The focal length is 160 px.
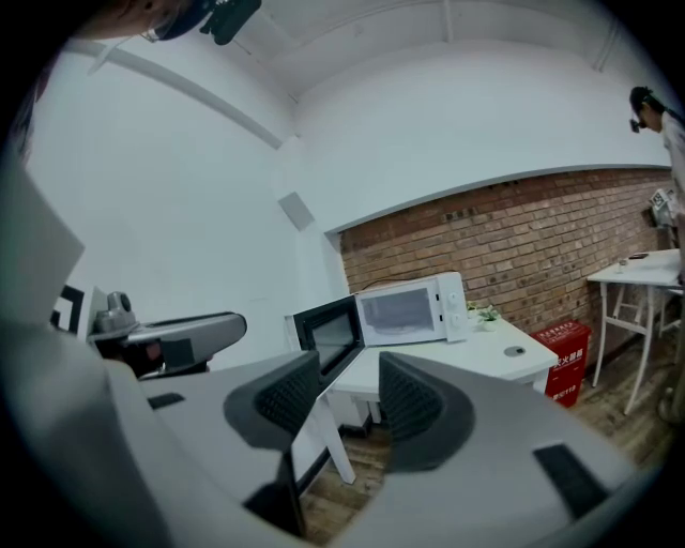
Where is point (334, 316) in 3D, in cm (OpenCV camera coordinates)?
(-4.5, 14.4, 54.0)

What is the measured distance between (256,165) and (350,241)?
79.5cm

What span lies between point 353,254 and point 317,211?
0.377 m

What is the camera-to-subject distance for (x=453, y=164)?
68.0 cm

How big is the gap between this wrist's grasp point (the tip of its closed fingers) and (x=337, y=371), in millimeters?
444

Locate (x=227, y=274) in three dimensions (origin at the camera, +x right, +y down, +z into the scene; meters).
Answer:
(-0.498, 0.002, 0.581)

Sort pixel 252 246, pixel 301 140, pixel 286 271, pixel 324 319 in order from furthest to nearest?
pixel 301 140 > pixel 286 271 > pixel 252 246 > pixel 324 319

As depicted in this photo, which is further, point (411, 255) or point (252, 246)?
point (411, 255)

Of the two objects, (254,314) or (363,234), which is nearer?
(254,314)

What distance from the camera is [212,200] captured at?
564 millimetres

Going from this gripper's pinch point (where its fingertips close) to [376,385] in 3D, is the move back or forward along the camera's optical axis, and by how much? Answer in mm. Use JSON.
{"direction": "forward", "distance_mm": 291}

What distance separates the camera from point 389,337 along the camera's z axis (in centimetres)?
64.0

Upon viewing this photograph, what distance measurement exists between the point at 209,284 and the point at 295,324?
1.411ft

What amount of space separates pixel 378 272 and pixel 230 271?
81.4cm

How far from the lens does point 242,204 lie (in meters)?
0.701

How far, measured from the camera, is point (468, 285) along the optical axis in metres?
0.799

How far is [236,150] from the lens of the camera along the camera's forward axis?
2.275ft

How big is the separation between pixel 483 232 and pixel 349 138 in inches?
41.50

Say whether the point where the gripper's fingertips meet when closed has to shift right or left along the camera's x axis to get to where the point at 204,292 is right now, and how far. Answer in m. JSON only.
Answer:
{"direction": "left", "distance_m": 0.524}

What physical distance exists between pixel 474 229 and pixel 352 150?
91.1cm

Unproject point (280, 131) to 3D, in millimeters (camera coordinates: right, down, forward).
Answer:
(-511, -1096, 946)

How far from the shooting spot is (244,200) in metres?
0.717

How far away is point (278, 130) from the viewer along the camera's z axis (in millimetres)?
927

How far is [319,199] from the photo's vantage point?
3.368 ft

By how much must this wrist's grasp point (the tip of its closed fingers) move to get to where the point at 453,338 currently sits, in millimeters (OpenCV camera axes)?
(385, 178, 391)

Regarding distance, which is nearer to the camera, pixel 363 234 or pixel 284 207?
pixel 284 207

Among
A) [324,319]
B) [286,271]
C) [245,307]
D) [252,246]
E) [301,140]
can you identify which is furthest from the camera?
[301,140]
